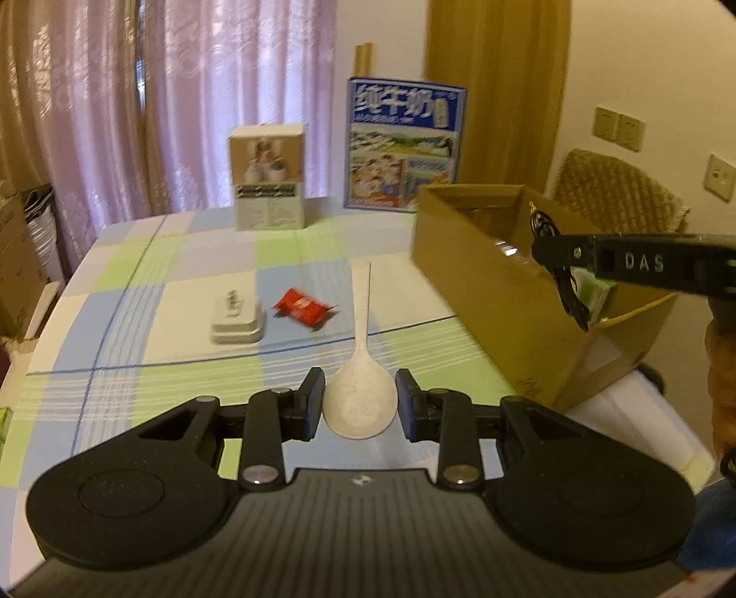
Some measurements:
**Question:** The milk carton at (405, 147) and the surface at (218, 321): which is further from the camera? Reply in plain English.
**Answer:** The milk carton at (405, 147) is the farther one.

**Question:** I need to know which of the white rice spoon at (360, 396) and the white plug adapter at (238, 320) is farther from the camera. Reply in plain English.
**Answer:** The white plug adapter is further away.

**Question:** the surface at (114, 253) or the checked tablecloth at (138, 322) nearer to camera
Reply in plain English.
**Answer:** I'd say the checked tablecloth at (138, 322).

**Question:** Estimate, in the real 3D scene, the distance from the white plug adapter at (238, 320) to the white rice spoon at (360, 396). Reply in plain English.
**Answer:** My estimate is 0.261 metres.

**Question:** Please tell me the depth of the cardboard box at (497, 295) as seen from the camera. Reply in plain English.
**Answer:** That's 0.343 metres.

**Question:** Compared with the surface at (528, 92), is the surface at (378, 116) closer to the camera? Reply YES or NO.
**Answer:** YES

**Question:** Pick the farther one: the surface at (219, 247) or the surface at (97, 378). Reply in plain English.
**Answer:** Looks like the surface at (219, 247).

